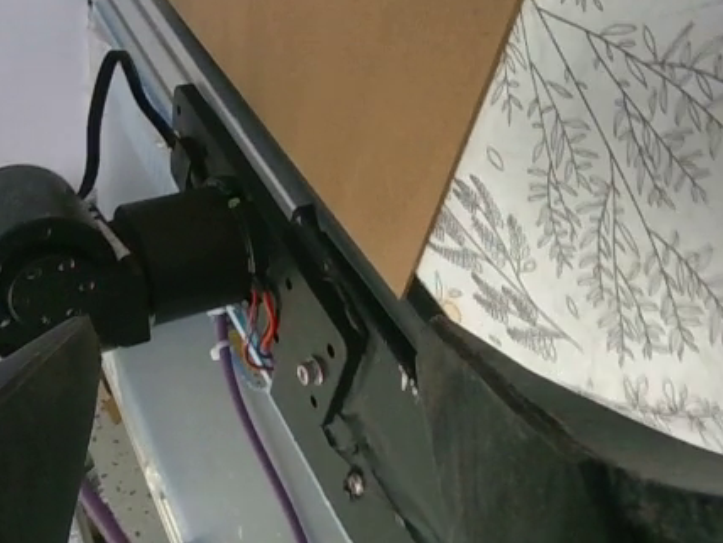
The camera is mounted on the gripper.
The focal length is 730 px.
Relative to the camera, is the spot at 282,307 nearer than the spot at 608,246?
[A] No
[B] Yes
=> [A]
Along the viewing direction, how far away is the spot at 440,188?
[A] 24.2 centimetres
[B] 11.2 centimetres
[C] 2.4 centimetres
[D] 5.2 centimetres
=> [A]
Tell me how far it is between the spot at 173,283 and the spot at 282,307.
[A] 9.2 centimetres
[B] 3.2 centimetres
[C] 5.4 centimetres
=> [C]
